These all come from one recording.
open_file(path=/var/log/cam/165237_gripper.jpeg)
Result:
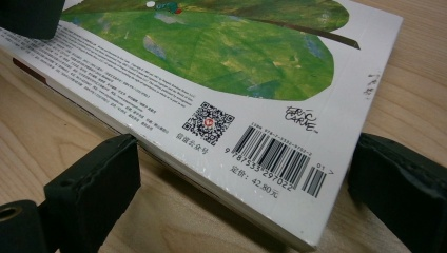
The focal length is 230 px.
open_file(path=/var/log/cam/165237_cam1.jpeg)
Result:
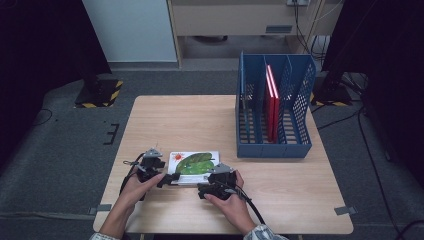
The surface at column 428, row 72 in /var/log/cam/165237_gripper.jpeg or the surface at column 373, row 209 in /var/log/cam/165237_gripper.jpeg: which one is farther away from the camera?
the surface at column 428, row 72 in /var/log/cam/165237_gripper.jpeg
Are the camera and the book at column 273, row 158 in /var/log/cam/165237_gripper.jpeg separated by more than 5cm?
yep
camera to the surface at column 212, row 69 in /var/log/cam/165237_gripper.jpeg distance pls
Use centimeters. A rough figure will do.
~9cm
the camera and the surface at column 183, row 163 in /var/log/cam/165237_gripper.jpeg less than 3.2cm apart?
nope
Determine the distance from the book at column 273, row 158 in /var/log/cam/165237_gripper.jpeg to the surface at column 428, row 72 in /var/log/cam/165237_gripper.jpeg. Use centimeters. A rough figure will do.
~11cm
